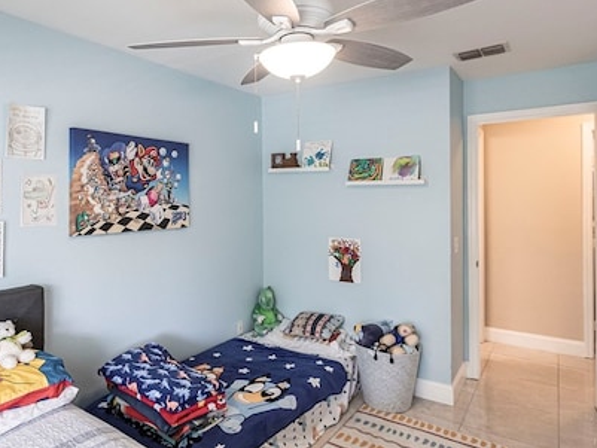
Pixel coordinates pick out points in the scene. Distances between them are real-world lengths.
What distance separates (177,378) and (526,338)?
12.1ft

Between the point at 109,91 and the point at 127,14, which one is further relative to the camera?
the point at 109,91

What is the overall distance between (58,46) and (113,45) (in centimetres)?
34

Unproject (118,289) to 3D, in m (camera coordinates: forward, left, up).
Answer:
(2.60, 1.13, -0.41)

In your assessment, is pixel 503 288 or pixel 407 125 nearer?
pixel 407 125

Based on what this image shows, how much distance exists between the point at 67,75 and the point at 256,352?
2.31 m

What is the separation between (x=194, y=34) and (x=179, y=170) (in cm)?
100

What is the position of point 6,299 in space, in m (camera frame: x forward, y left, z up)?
(1.93, 1.40, -0.36)

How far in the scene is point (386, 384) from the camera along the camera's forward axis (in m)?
3.14

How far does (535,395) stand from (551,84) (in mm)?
2279

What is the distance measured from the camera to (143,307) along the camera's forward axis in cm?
278

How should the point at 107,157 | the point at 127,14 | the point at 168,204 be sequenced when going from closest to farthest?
1. the point at 127,14
2. the point at 107,157
3. the point at 168,204

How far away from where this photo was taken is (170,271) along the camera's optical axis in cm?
298

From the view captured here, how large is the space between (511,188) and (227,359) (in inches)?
129

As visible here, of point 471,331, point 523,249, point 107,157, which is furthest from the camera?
point 523,249

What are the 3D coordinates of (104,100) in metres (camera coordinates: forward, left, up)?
(2.46, 1.18, 0.75)

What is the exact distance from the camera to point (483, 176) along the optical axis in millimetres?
4572

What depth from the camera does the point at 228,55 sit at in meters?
2.66

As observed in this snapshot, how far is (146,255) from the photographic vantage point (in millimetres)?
2784

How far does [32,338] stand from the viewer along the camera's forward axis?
1993mm

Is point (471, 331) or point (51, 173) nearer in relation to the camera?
point (51, 173)

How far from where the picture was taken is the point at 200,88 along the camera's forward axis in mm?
3144

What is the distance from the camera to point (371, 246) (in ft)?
11.5
